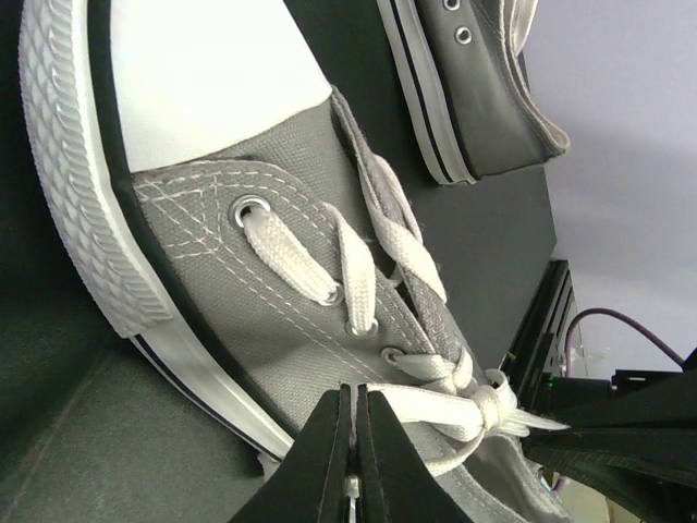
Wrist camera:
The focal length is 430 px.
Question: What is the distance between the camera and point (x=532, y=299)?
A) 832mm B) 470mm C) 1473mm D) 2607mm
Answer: B)

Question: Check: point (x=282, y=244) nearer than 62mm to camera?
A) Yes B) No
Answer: B)

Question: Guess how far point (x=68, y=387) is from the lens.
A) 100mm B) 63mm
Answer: A)

